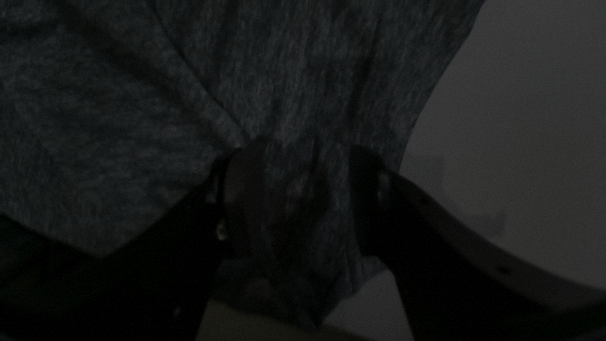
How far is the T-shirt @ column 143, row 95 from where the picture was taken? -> 115 millimeters
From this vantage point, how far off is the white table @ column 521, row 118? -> 130 millimeters
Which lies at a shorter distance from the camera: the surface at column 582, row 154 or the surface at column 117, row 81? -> the surface at column 117, row 81
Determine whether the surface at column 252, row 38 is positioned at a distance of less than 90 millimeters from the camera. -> no
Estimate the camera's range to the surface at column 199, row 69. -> 120 millimeters
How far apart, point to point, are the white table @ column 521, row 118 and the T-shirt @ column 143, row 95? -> 183 millimeters
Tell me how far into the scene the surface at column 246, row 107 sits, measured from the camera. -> 118 millimeters
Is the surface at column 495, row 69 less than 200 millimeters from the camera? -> yes
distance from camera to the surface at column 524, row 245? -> 144 millimeters
